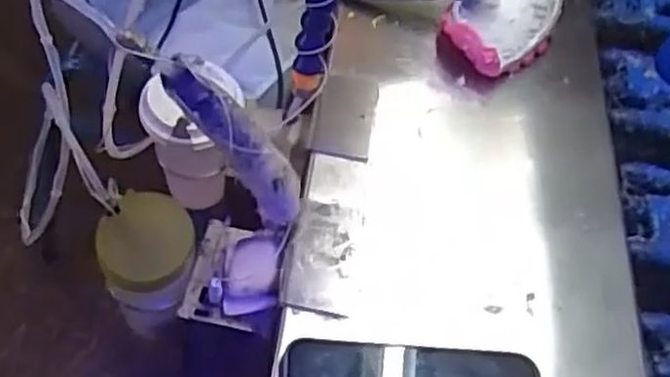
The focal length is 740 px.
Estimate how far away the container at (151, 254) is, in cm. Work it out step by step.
Opposite edges: (146, 191), (147, 337)
True size: about 11.7 cm
Size in the image = sqrt((147 - 146)^2 + (337 - 191)^2) = 146 px
Distance from the camera = focal length * true size / size in the image = 740 * 11.7 / 146 = 59.3 cm
